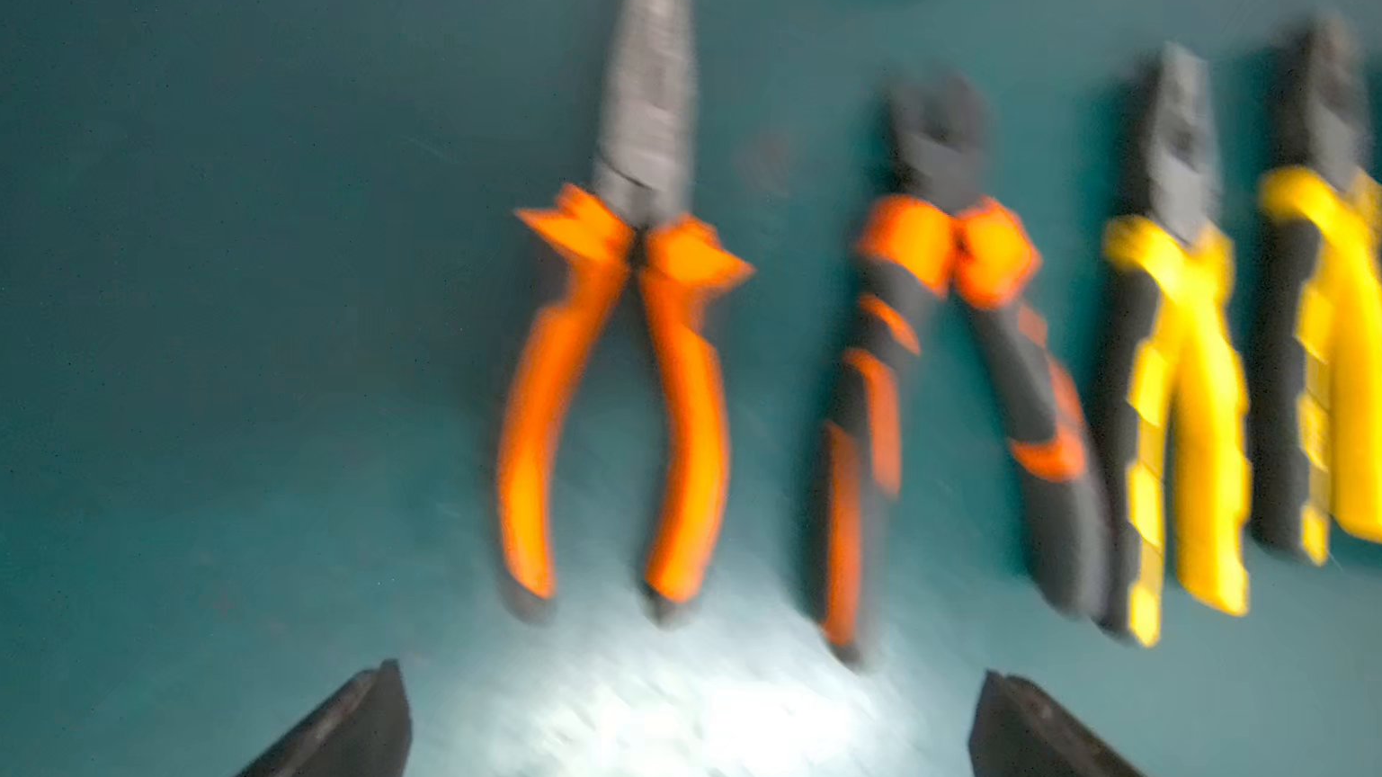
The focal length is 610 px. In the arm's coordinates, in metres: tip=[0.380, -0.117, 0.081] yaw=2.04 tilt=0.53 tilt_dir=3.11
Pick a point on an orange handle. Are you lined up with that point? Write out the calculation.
Orange handle: at (693, 271)
Spot straight below the gripper: (622, 565)
Offset right in the picture ≈ 0.015 m
Offset up in the picture ≈ 0.071 m
Picture right, in the arm's axes = (cos(yaw), sin(yaw)) = (cos(2.04), sin(2.04)) = (-0.452, 0.892)
Picture up, in the arm's axes = (-sin(yaw), cos(yaw)) = (-0.892, -0.452)
Move = offset right · picture right + offset up · picture up = 0.015 · (-0.452, 0.892) + 0.071 · (-0.892, -0.452) = (-0.070, -0.019) m
Goal = tip + move = (0.380, -0.117) + (-0.070, -0.019) = (0.310, -0.136) m
Length of the move = √((-0.070)² + (-0.019)²) = 0.073 m
Lined up (within 0.02 m)? 0.073 ≥ 0.02, so no
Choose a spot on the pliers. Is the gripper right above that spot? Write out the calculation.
Pliers: at (1328, 402)
Spot straight below the gripper: (622, 565)
Offset right in the picture ≈ 0.266 m
Offset up in the picture ≈ 0.036 m
Picture right, in the arm's axes = (cos(yaw), sin(yaw)) = (cos(2.04), sin(2.04)) = (-0.452, 0.892)
Picture up, in the arm's axes = (-sin(yaw), cos(yaw)) = (-0.892, -0.452)
Move = offset right · picture right + offset up · picture up = 0.266 · (-0.452, 0.892) + 0.036 · (-0.892, -0.452) = (-0.152, 0.221) m
Goal = tip + move = (0.380, -0.117) + (-0.152, 0.221) = (0.228, 0.104) m
Length of the move = √((-0.152)² + 0.221²) = 0.268 m
Lined up (within 0.02 m)? 0.268 ≥ 0.02, so no
